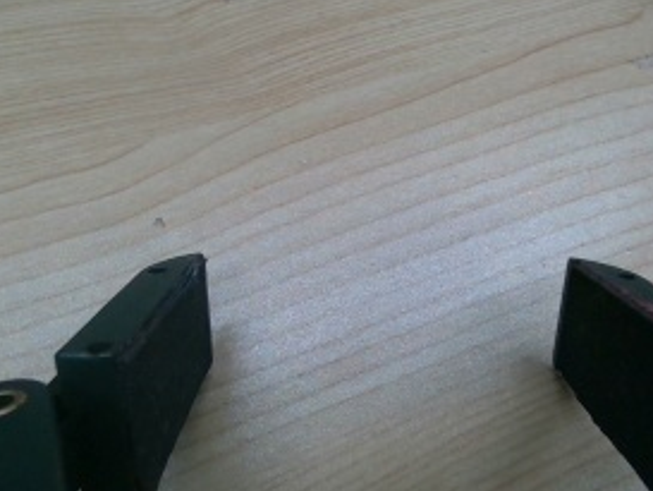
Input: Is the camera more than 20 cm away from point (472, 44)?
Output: nope
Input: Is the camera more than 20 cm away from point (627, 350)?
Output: nope
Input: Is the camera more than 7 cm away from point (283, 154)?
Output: yep
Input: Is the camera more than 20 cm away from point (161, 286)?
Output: nope
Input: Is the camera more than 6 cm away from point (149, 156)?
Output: yep
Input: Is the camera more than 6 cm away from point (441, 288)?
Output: yep
